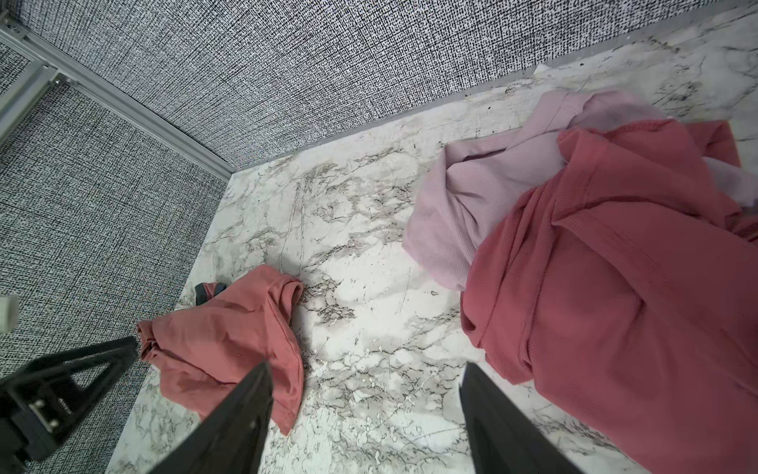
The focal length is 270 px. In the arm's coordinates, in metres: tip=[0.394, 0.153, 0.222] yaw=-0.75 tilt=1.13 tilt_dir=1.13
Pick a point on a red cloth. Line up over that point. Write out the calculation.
Red cloth: at (609, 300)
Going straight down, the gripper lands at: (489, 396)
Offset right in the image: about 0.102 m
Offset up in the image: about 0.049 m
Image right, in the arm's axes = (cos(yaw), sin(yaw)) = (cos(-0.75), sin(-0.75)) = (0.732, -0.682)
Image up, in the arm's axes = (-sin(yaw), cos(yaw)) = (0.682, 0.732)
Move = offset right * image right + offset up * image up = 0.102 * (0.732, -0.682) + 0.049 * (0.682, 0.732) = (0.108, -0.034) m
Target = tip + move = (0.394, 0.153) + (0.108, -0.034) = (0.502, 0.119) m
Distance to move = sqrt(0.108^2 + (-0.034)^2) = 0.113 m
Lined up already (within 0.02 m)? 0.113 >= 0.02, so no
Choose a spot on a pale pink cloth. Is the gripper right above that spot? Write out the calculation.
Pale pink cloth: at (483, 172)
Going straight down, the gripper lands at: (489, 396)
Offset right in the image: about 0.052 m (as if seen from straight overhead; perspective puts the point's pixel left of the landing spot)
Offset up in the image: about 0.186 m
Image right, in the arm's axes = (cos(yaw), sin(yaw)) = (cos(-0.75), sin(-0.75)) = (0.732, -0.682)
Image up, in the arm's axes = (-sin(yaw), cos(yaw)) = (0.682, 0.732)
Move = offset right * image right + offset up * image up = 0.052 * (0.732, -0.682) + 0.186 * (0.682, 0.732) = (0.165, 0.101) m
Target = tip + move = (0.394, 0.153) + (0.165, 0.101) = (0.559, 0.254) m
Distance to move = sqrt(0.165^2 + 0.101^2) = 0.193 m
Lined up (within 0.02 m)? 0.193 >= 0.02, so no
